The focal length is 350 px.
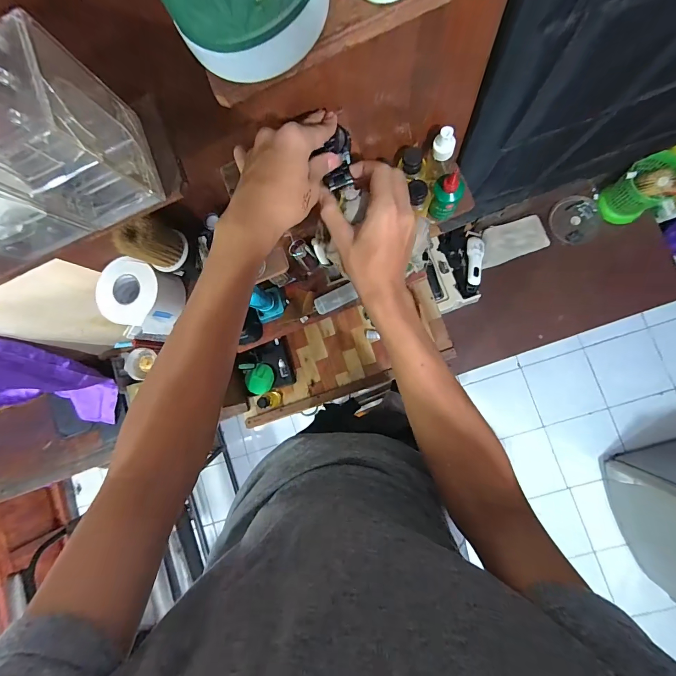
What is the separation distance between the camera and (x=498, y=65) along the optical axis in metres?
0.375

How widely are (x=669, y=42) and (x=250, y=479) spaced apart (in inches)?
27.58

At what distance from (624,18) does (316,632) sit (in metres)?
0.594

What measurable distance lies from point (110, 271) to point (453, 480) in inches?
19.60

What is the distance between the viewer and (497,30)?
336 mm

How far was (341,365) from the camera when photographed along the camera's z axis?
35.42 inches

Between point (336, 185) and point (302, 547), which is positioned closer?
point (302, 547)

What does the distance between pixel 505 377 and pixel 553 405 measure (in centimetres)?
23.9

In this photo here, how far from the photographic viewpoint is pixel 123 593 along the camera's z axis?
224 mm

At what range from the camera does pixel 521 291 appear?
1.006 meters

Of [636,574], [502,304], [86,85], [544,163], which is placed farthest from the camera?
[636,574]

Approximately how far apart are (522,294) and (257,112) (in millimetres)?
914

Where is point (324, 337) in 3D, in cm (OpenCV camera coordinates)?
(-3.7, -0.2, 91.0)

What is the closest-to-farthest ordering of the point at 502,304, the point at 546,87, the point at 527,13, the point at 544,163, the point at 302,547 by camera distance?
the point at 302,547, the point at 527,13, the point at 546,87, the point at 544,163, the point at 502,304

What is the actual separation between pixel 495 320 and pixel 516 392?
0.849 meters

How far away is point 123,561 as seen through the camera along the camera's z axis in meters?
0.233

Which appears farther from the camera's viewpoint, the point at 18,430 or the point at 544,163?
the point at 18,430

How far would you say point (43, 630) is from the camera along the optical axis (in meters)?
0.183

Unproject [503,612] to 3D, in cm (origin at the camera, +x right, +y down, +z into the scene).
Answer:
(9.8, 16.3, 20.6)

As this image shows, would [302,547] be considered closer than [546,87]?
Yes

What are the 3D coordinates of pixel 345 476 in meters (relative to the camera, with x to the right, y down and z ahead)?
(0.008, 0.150, 0.376)

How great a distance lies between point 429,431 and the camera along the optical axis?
1.107 ft

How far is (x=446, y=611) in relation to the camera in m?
0.209
